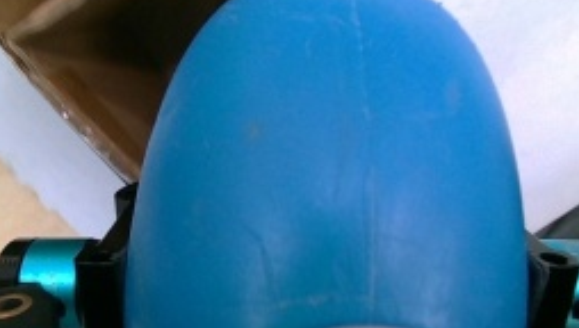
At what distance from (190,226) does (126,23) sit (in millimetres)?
268

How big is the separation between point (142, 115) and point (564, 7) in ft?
0.905

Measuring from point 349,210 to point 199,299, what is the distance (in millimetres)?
24

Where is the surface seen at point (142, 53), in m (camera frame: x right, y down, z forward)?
(-0.090, -0.067, 0.303)

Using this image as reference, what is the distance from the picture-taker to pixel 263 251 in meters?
0.067

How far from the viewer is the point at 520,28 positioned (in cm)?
33.4

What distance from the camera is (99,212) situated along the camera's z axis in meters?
0.348

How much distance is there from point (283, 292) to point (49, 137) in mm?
314

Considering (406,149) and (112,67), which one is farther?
(112,67)

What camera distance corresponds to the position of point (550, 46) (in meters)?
0.339

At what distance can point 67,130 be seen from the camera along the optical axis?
33.0 centimetres

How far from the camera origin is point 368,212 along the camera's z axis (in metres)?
0.069

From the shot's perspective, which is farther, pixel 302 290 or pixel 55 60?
pixel 55 60

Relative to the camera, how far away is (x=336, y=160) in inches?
2.78

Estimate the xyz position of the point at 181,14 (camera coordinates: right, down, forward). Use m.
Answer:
(-0.068, -0.092, 0.311)

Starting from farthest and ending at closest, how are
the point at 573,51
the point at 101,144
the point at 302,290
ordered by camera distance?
the point at 573,51, the point at 101,144, the point at 302,290

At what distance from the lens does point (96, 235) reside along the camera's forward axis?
352 mm

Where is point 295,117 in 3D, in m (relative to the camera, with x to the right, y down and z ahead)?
(0.001, -0.007, 0.073)

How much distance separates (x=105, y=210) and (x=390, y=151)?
0.314 m

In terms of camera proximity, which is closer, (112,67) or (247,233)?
(247,233)

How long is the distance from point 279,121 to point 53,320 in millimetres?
43

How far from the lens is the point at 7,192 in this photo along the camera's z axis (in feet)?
1.115

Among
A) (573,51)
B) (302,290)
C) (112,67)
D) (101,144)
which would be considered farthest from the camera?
(573,51)
